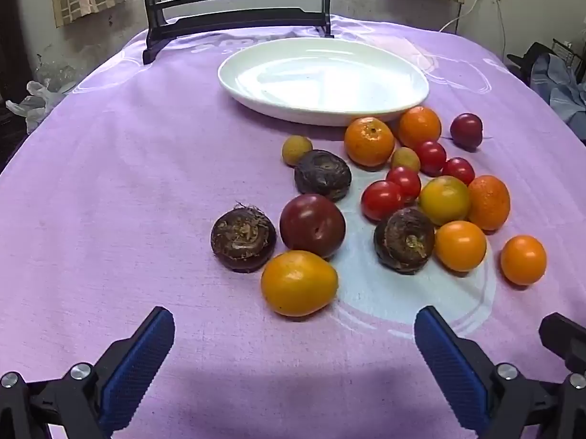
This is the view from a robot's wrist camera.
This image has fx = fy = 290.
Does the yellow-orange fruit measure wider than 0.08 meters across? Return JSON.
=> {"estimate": false}
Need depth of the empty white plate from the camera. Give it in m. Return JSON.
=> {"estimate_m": 0.35}
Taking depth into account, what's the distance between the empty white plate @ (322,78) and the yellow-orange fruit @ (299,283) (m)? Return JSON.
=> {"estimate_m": 0.30}
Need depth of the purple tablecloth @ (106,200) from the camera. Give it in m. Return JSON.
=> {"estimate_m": 0.22}
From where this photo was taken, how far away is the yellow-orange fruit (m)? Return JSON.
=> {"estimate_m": 0.15}
